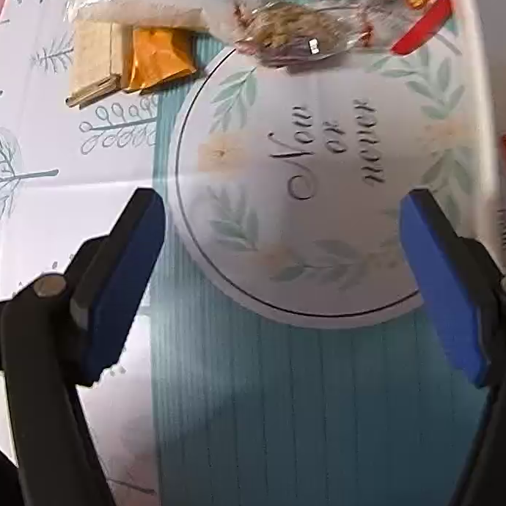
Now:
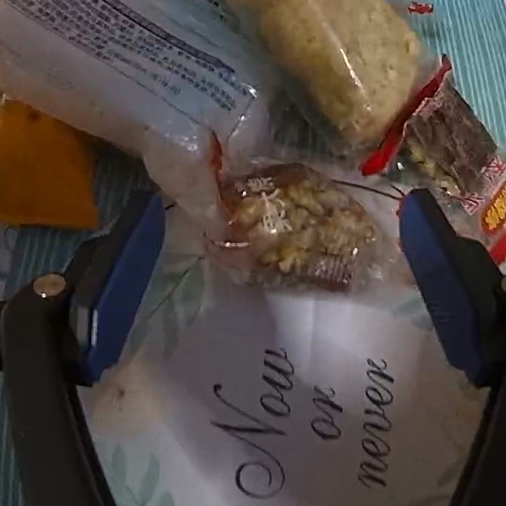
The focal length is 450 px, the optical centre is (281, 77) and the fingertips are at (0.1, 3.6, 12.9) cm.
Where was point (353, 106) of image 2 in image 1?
out of view
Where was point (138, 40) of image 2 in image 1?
out of view
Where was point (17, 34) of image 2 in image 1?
out of view
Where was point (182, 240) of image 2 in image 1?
[242, 65]
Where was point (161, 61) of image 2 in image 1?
out of view
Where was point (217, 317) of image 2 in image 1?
[265, 96]
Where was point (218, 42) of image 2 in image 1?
out of view
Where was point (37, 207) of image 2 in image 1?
[163, 72]
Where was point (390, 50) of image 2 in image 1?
out of view
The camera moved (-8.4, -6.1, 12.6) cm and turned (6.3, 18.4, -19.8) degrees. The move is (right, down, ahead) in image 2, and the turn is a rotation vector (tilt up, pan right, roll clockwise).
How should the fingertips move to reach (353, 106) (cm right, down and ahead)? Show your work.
Match in image 1: out of view, so can't triangulate
Depth ≈ 16.4 cm
Right of the camera = (x - centre x) · depth / focal length = (353 - 281) · 16.4 / 450 = 2.6 cm
Down from the camera = (y - centre y) · depth / focal length = (106 - 77) · 16.4 / 450 = 1.1 cm
Offset = (right, down, depth) - fingertips = (2.6, 1.1, 16.4) - (0.1, 3.6, 12.9) = (2.5, -2.5, 3.5) cm
Would the fingertips close on that exact spot? no
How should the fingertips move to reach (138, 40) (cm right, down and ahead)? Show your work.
Match in image 1: out of view, so can't triangulate
Depth ≈ 15.0 cm
Right of the camera ≈ -5.0 cm
Down from the camera ≈ -1.3 cm
Offset = (right, down, depth) - fingertips = (-5.0, -1.3, 15.0) - (0.1, 3.6, 12.9) = (-5.1, -4.9, 2.1) cm
Would the fingertips close on that exact spot? no
